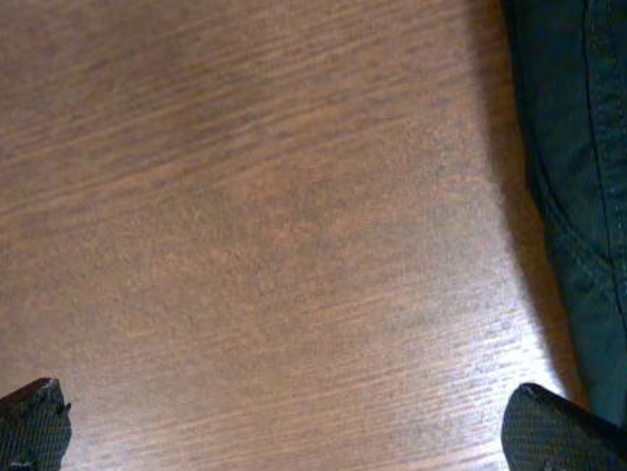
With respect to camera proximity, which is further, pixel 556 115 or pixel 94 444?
pixel 94 444

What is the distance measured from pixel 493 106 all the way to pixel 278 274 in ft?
0.349

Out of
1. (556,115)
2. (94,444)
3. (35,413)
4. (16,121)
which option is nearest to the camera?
(35,413)

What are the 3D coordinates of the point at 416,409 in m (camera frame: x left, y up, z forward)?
(-0.044, -0.075, 0.205)

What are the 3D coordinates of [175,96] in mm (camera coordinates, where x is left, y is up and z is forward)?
(55, 55, 184)

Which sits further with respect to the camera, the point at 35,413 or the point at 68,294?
the point at 68,294

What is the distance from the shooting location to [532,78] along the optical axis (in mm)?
165

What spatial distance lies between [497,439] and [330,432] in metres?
0.071

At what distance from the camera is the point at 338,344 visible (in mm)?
201

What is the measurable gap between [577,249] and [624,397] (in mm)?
62

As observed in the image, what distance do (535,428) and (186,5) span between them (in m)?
0.177

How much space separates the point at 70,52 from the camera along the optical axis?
181 millimetres

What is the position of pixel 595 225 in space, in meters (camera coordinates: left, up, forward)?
(-0.101, 0.004, 0.173)

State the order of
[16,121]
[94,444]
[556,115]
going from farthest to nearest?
[94,444]
[16,121]
[556,115]

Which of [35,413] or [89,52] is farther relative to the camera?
[89,52]

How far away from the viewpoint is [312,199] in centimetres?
19.0

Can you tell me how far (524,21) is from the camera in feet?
0.528

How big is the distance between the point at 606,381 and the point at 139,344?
0.623ft

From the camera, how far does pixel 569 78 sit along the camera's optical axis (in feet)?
0.536

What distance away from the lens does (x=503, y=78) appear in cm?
18.0

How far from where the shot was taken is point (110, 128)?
18.7cm

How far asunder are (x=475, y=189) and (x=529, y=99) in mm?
37

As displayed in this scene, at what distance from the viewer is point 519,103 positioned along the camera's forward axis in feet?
0.577
